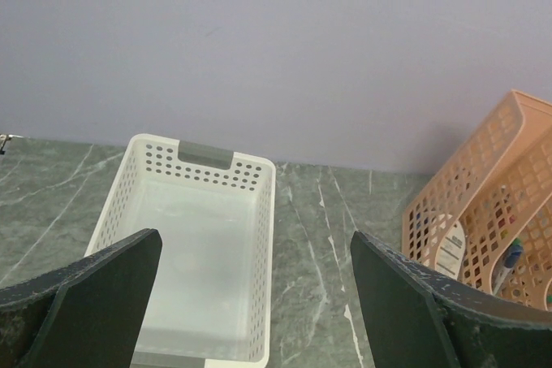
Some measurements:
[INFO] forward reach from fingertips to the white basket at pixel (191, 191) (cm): 28
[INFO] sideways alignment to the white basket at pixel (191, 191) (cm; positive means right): -12
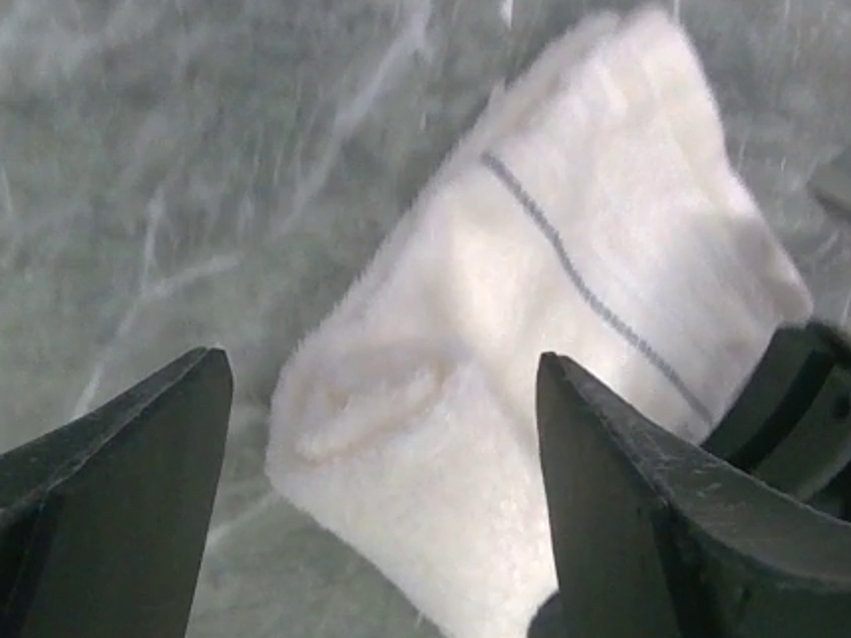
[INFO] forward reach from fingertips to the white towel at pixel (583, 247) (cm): 10
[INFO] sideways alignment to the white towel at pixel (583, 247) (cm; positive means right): 6
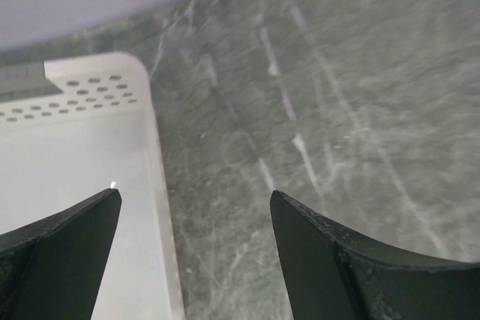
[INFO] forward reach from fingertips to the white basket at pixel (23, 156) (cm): 9
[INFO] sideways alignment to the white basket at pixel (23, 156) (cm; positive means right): -16
